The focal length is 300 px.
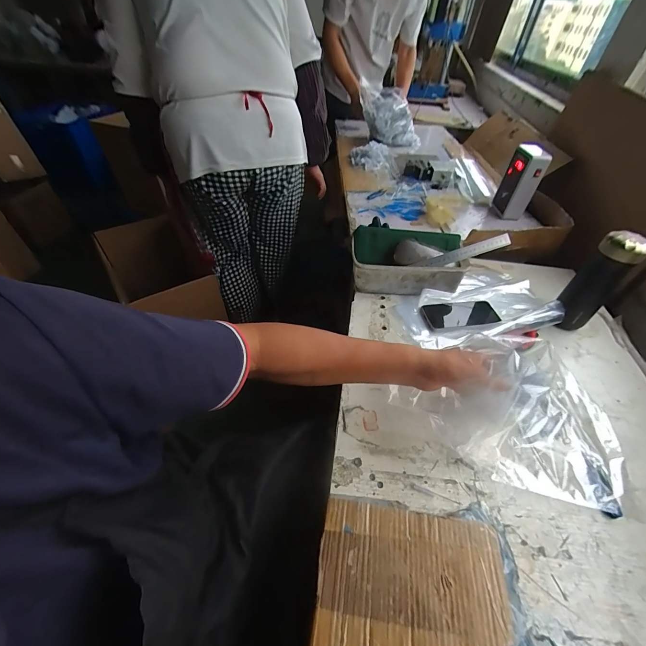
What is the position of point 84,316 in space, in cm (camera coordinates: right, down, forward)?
(-15.6, -0.4, 20.3)

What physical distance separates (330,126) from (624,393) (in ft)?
7.076

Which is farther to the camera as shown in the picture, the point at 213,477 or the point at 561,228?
the point at 561,228

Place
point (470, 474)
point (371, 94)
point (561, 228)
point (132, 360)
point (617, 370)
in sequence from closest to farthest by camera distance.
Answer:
point (132, 360), point (470, 474), point (617, 370), point (561, 228), point (371, 94)

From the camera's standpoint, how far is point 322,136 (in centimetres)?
103.9

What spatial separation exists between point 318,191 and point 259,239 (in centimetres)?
29.5

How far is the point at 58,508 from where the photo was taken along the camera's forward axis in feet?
0.581

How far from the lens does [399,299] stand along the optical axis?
2.360 feet

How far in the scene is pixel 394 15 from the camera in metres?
1.663

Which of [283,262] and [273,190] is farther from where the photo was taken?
[283,262]

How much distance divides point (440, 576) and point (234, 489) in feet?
0.952

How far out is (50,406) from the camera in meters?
0.177

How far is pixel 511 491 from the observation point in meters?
0.420

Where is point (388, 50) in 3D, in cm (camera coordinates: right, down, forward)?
(37.8, -156.2, 181.8)

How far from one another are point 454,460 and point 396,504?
116mm

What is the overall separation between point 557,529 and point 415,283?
1.631 ft

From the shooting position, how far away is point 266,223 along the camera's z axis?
114.7 centimetres

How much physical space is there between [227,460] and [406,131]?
168.2 cm

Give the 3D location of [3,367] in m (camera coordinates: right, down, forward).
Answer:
(-0.160, 0.023, 0.155)

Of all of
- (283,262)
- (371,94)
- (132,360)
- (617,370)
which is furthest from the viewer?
(371,94)

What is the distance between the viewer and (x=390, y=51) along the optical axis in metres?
1.833

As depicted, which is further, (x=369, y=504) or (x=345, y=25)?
(x=345, y=25)

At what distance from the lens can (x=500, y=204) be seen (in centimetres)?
101.8
